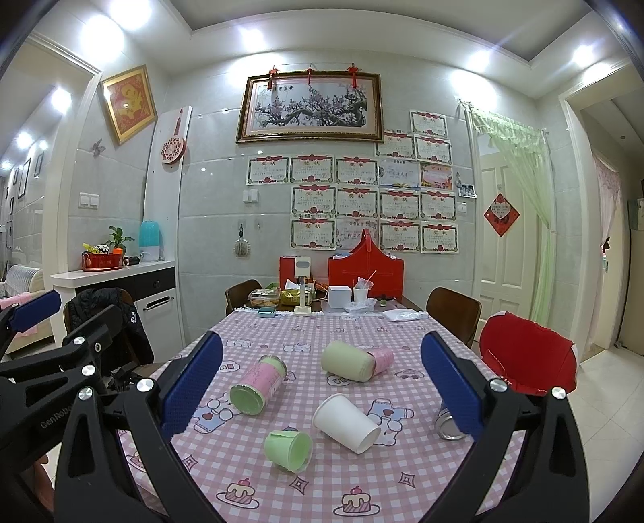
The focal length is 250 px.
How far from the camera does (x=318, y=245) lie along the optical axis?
149.4cm

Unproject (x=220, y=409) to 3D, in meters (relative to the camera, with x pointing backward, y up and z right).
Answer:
(-0.371, -0.266, -0.182)

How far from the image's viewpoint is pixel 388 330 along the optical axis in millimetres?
809

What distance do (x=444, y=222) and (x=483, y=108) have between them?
105.8 centimetres

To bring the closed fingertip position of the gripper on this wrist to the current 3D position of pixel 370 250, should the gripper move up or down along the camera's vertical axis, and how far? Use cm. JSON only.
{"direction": "up", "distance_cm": 10.6}

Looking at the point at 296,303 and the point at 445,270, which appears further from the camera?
the point at 445,270

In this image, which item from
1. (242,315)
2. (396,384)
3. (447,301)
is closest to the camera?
(396,384)

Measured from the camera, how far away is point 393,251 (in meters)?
1.476

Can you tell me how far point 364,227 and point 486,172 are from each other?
1.631 meters

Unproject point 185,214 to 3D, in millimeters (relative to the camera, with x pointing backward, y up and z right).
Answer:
(-1510, 336, -927)

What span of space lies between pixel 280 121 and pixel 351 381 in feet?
5.046

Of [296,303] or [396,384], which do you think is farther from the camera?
[296,303]

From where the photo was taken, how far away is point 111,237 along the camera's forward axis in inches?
45.58

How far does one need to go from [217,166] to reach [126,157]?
0.706 meters

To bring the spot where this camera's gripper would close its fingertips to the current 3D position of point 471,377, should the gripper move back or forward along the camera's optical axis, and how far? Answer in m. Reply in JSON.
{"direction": "back", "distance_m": 0.058}

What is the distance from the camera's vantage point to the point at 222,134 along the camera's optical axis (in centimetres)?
145.1

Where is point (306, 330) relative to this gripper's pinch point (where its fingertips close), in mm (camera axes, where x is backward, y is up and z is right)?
(-677, -187, -47)

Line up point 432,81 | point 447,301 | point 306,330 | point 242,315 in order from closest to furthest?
point 306,330 → point 242,315 → point 447,301 → point 432,81

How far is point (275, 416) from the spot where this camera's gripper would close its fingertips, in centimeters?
34.5

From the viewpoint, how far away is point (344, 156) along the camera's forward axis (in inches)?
56.59

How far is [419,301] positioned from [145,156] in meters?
2.225

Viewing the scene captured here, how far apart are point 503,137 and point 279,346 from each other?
2015 mm

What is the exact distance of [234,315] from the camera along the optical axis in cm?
92.6

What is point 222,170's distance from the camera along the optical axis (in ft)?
4.840

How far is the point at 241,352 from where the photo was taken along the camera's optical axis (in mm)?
622

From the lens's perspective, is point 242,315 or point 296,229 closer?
point 242,315

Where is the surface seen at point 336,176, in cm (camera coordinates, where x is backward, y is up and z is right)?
(-145.1, 53.3, 9.7)
